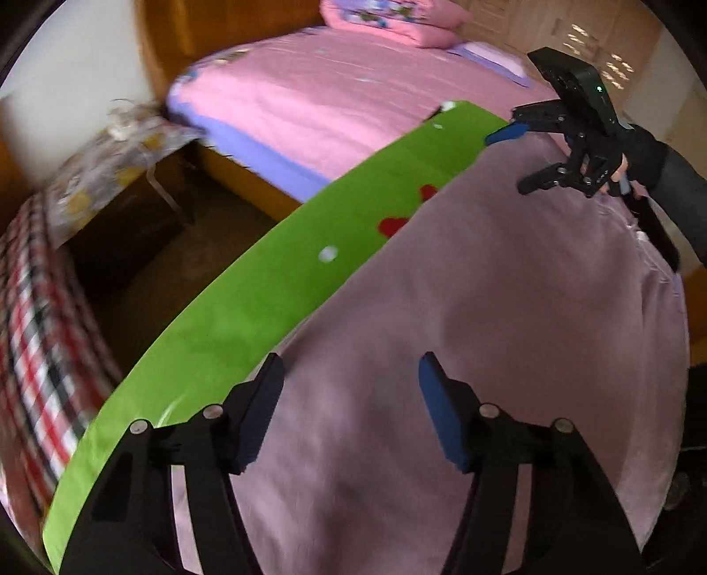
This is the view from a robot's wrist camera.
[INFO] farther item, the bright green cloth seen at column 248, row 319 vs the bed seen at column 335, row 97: The bed.
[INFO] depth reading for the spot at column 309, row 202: 7.5 inches.
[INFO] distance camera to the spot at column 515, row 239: 6.9 inches.
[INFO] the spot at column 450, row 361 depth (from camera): 5.2 inches.
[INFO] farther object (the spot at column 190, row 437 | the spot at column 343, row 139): The spot at column 343, row 139.
